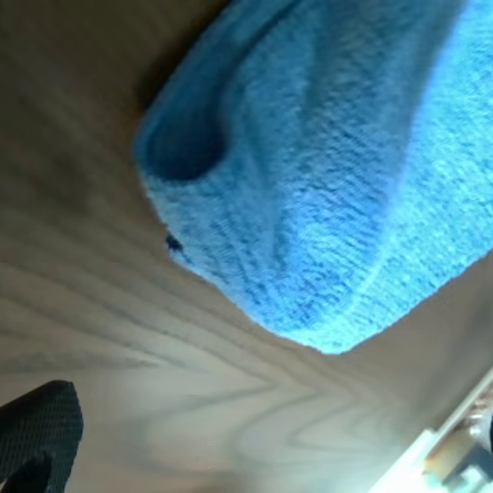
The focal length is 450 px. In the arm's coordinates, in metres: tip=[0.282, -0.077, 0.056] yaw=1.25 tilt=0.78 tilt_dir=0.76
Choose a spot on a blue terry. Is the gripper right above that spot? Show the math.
Blue terry: at (364, 137)
Going straight down, the gripper lands at: (125, 235)
Gap right in the image ≈ 0.057 m
Gap up in the image ≈ 0.027 m
Image right, in the arm's axes = (cos(yaw), sin(yaw)) = (cos(1.25), sin(1.25)) = (0.315, 0.949)
Image up, in the arm's axes = (-sin(yaw), cos(yaw)) = (-0.949, 0.315)
Move = gap right × image right + gap up × image up = 0.057 × (0.315, 0.949) + 0.027 × (-0.949, 0.315) = (-0.008, 0.063) m
Target = tip + move = (0.282, -0.077) + (-0.008, 0.063) = (0.274, -0.014) m
Distance to move = √((-0.008)² + 0.063²) = 0.064 m
Lined up (within 0.02 m)? 0.064 ≥ 0.02, so no
